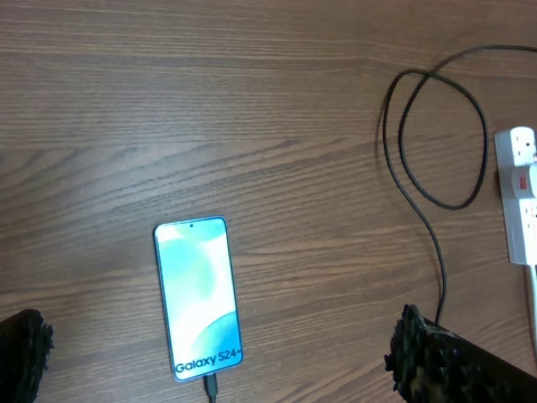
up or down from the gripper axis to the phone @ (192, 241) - down
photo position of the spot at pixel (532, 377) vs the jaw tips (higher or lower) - lower
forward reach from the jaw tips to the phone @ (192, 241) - 24.3cm
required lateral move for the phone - left
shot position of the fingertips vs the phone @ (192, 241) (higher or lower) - lower
